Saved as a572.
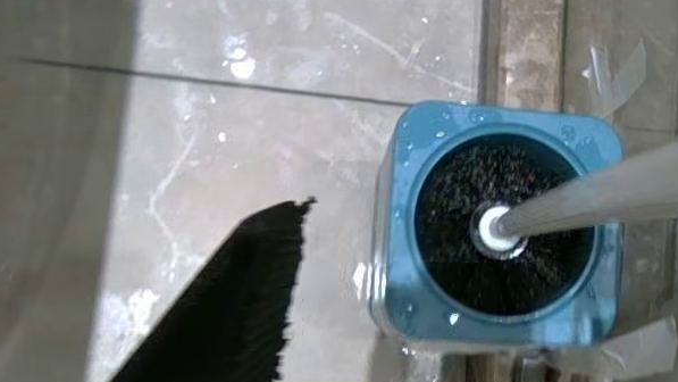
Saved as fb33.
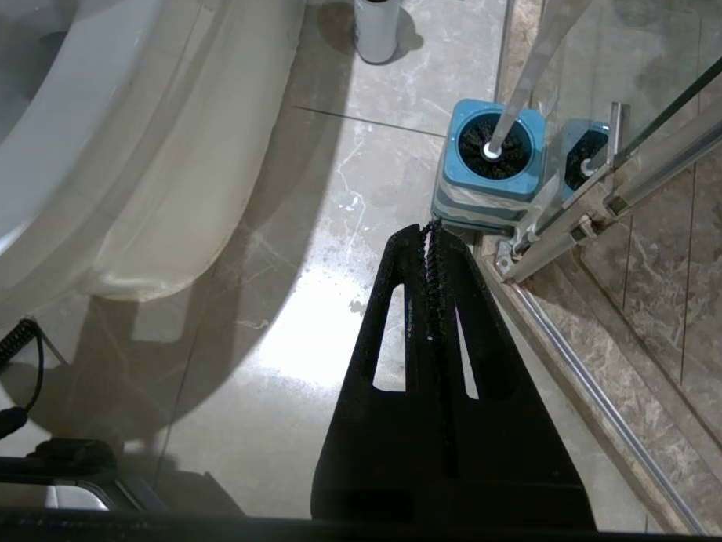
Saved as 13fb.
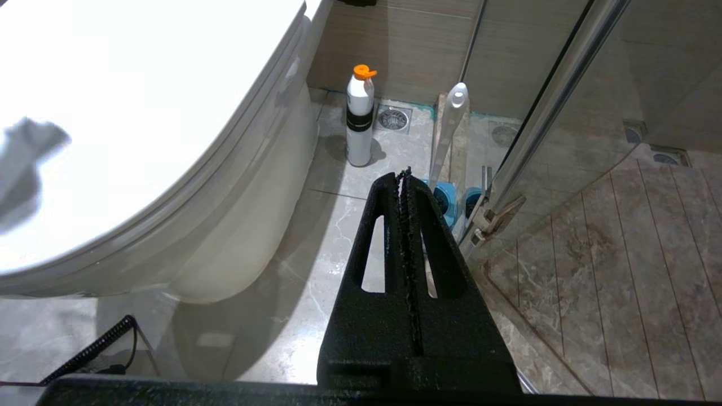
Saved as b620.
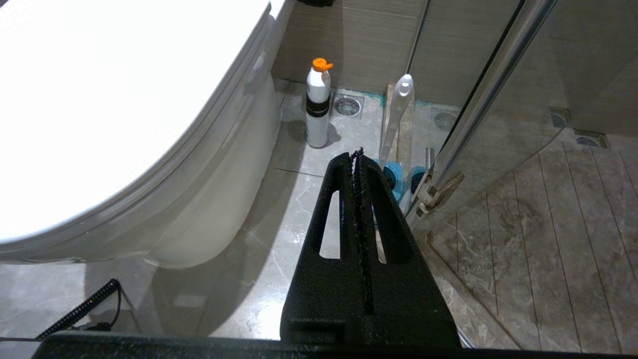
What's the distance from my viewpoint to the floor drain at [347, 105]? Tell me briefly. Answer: Estimated at 39.9in.
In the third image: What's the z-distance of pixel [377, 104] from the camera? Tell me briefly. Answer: That's 40.8in.
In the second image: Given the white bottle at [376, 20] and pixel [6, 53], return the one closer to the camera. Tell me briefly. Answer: Pixel [6, 53] is closest.
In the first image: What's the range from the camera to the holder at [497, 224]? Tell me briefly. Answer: The depth is 12.1in.
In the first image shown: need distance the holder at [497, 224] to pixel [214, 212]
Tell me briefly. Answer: Looks like 8.3in.
